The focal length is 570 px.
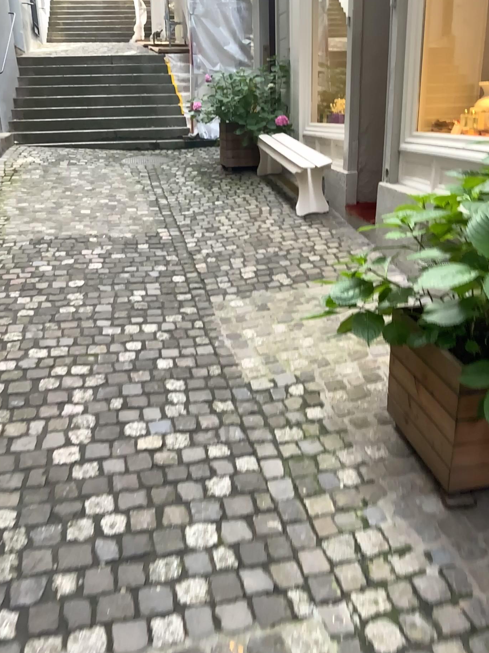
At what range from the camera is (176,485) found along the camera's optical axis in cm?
210

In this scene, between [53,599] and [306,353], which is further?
[306,353]

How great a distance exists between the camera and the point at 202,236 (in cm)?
464

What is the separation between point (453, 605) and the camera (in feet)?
5.38

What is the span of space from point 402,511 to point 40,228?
12.4 feet

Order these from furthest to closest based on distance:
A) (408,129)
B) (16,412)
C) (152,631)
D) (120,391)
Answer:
(408,129) → (120,391) → (16,412) → (152,631)

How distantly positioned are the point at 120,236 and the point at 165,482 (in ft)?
9.36

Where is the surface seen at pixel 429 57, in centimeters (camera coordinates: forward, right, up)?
(367, 119, 173)

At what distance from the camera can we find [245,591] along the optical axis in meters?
1.69

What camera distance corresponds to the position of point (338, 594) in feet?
5.56

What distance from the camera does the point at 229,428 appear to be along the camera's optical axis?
2.42 metres

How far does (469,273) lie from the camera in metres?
1.41

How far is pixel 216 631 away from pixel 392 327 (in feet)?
3.78

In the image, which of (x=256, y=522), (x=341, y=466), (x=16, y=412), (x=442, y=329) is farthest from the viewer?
(x=16, y=412)

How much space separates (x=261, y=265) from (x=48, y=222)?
1.96 m

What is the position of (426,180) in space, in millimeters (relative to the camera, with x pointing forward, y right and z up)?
(3553, 1135, 909)

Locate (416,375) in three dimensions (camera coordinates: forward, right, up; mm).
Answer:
(2036, 612, -173)

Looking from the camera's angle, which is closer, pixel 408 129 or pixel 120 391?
pixel 120 391

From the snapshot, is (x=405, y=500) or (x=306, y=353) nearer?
(x=405, y=500)

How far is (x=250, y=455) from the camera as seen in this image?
2.26 metres

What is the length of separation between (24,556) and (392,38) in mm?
3641

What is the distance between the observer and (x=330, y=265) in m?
4.01

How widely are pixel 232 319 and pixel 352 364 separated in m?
0.81
